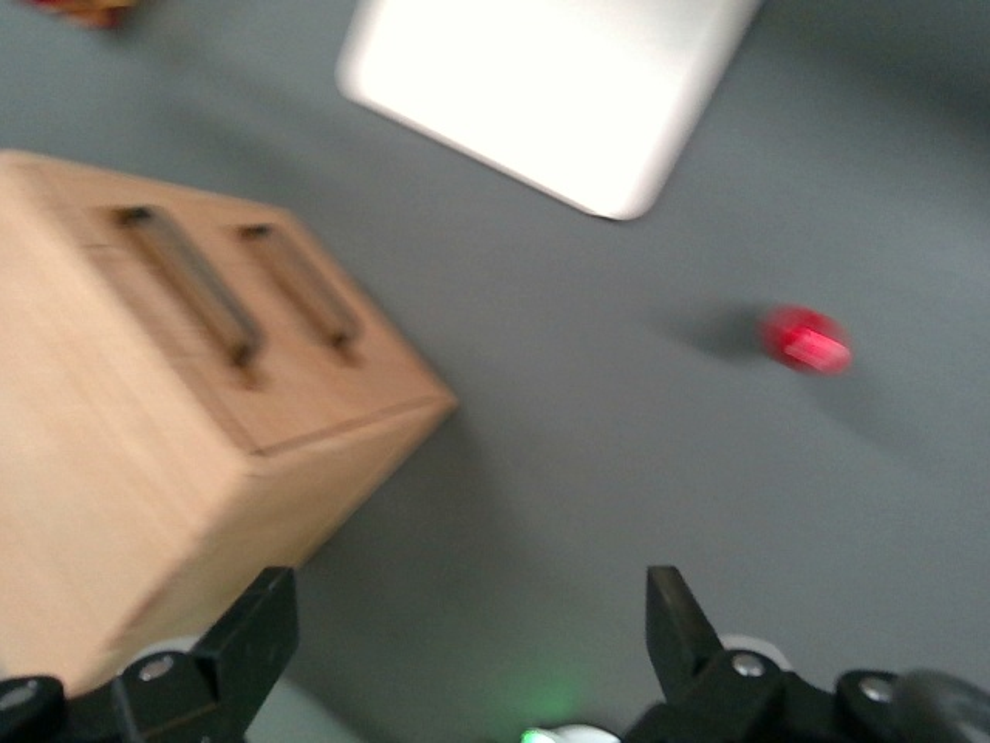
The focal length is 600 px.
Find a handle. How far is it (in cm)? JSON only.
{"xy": [160, 236], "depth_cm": 47.5}
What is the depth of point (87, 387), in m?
0.42
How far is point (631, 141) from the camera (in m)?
0.61
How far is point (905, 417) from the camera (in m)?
0.56
